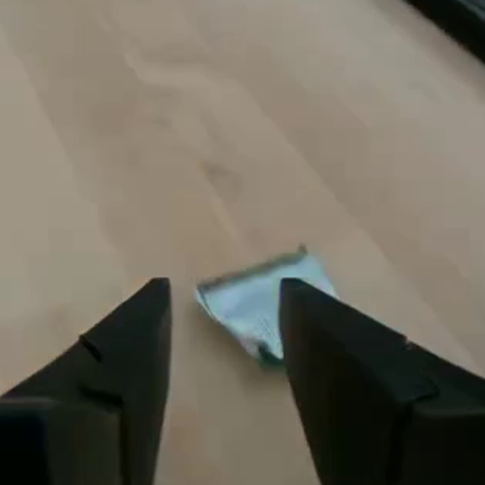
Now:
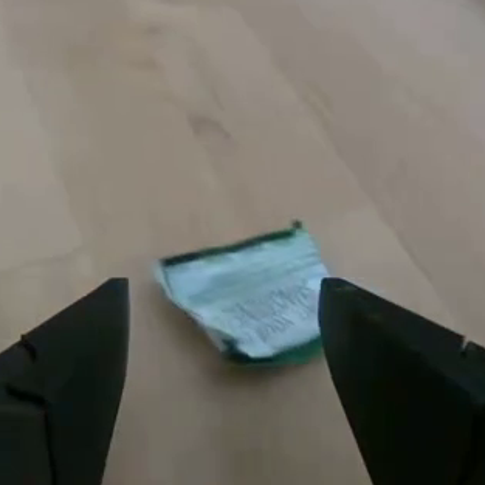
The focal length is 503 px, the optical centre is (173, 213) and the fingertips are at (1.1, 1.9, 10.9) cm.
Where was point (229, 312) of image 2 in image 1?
[258, 324]
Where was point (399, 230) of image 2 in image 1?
[385, 248]
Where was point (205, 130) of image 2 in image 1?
[216, 177]
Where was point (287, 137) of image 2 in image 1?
[284, 175]
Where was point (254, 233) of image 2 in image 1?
[267, 257]
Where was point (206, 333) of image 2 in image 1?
[241, 344]
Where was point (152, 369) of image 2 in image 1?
[199, 375]
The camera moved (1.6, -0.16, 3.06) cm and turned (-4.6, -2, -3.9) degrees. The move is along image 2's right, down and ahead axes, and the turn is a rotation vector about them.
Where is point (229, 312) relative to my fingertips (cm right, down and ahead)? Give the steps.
In image 1: (258, 324)
Lens distortion: small
With the camera's turn undone = (258, 324) rotated by (4.6, 2, 3.9) degrees = (268, 289)
Disparity in x = 268 - 229 = 39 px
Pixels from centre = 268 - 173 = 95 px
Depth = (focal length · move right - pixels from centre · move ahead) / disparity = (503 · 1.6 - 95 · 3.06) / 39 = (804.8 - 290.7) / 39 = 514.1 / 39 = 13.2 cm
Right of the camera = (x - centre x) · depth / focal length = (229 - 173) · 13.2 / 503 = 1.5 cm
Down from the camera = (y - centre y) · depth / focal length = (312 - 213) · 13.2 / 503 = 2.6 cm
From the fingertips = (right, down, depth) - fingertips = (1.5, 2.6, 13.2) - (1.1, 1.9, 10.9) = (0.4, 0.7, 2.3) cm
Would closing now pinch that exact spot? no
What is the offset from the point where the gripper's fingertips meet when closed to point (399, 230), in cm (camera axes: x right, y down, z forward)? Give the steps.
In image 1: (385, 248)
Lens distortion: small
With the camera's turn undone = (385, 248) rotated by (4.6, 2, 3.9) degrees = (404, 223)
Disparity in y = 223 - 230 = -7 px, too small to triangulate
Estimated depth ≈ 16.8 cm
Right of the camera = (x - centre x) · depth / focal length = (399 - 173) · 16.8 / 503 = 7.5 cm
Down from the camera = (y - centre y) · depth / focal length = (230 - 213) · 16.8 / 503 = 0.6 cm
From the fingertips = (right, down, depth) - fingertips = (7.5, 0.6, 16.8) - (1.1, 1.9, 10.9) = (6.4, -1.3, 5.9) cm
Would closing now pinch that exact spot? no
